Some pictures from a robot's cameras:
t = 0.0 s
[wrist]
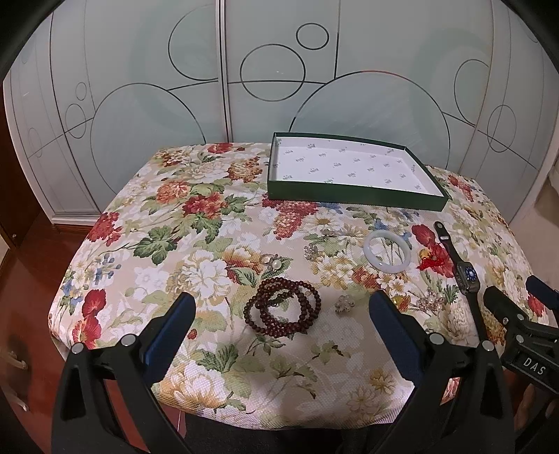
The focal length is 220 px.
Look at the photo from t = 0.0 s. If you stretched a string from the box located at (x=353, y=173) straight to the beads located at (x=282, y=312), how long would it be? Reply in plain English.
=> A straight line from the box located at (x=353, y=173) to the beads located at (x=282, y=312) would be 11.8 inches long.
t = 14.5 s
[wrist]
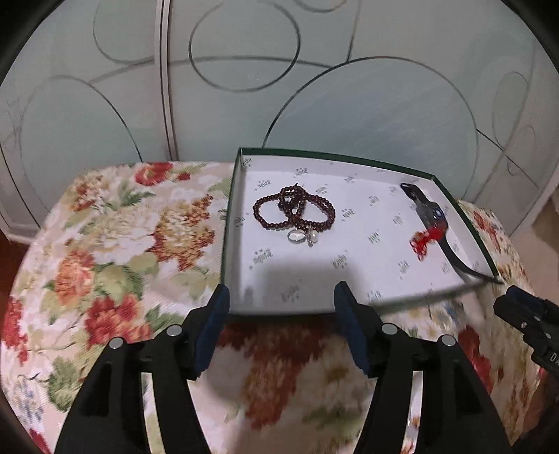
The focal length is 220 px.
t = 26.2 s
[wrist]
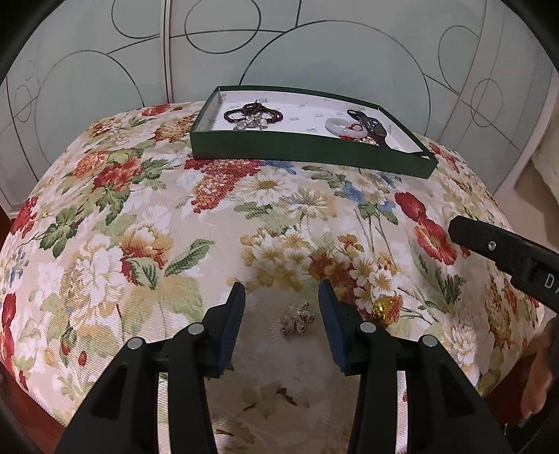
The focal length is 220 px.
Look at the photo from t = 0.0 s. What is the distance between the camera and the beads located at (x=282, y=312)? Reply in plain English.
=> By my estimate, the beads located at (x=282, y=312) are 8.0 inches from the camera.
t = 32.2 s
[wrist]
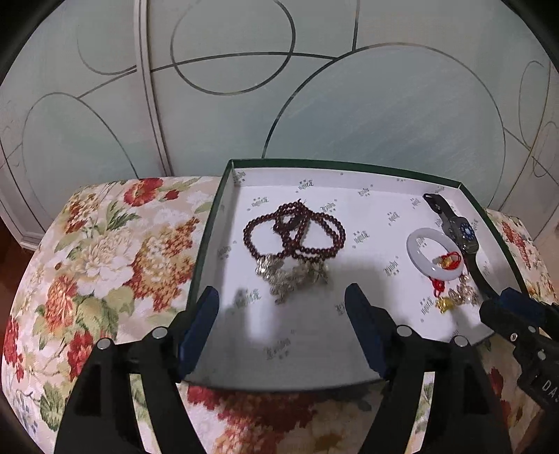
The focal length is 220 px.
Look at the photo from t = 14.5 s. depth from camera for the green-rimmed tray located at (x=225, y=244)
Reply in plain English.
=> The distance from the camera to the green-rimmed tray located at (x=225, y=244) is 6.0 inches.
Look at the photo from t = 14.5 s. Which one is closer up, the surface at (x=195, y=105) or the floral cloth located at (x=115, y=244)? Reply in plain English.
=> Between the surface at (x=195, y=105) and the floral cloth located at (x=115, y=244), the lens is nearest to the floral cloth located at (x=115, y=244).
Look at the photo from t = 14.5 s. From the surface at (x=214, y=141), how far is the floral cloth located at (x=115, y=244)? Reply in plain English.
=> The distance from the surface at (x=214, y=141) to the floral cloth located at (x=115, y=244) is 8.4 inches.
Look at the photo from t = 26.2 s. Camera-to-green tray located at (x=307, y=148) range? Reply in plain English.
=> The distance between the lens and the green tray located at (x=307, y=148) is 8.4 inches.
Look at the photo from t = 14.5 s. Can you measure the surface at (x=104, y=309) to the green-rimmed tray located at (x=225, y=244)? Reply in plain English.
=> The actual distance between the surface at (x=104, y=309) and the green-rimmed tray located at (x=225, y=244) is close to 5.1 inches.
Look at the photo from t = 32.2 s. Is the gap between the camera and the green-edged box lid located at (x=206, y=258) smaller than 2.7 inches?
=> No.
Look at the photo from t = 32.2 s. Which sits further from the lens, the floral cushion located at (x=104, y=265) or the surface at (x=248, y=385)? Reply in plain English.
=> Checking the surface at (x=248, y=385) against the floral cushion located at (x=104, y=265), the farther from the camera turns out to be the floral cushion located at (x=104, y=265).
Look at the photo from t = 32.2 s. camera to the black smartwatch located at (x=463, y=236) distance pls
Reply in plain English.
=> From where the picture was taken, the black smartwatch located at (x=463, y=236) is about 6.9 inches away.
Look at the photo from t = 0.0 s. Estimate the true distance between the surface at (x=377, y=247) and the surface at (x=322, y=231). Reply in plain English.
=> The direct distance between the surface at (x=377, y=247) and the surface at (x=322, y=231) works out to 3.0 inches.
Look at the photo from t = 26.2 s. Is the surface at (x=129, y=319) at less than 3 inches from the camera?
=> No.
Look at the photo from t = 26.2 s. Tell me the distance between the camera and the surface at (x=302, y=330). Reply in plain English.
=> Relative to the camera, the surface at (x=302, y=330) sits at a depth of 4.8 inches.
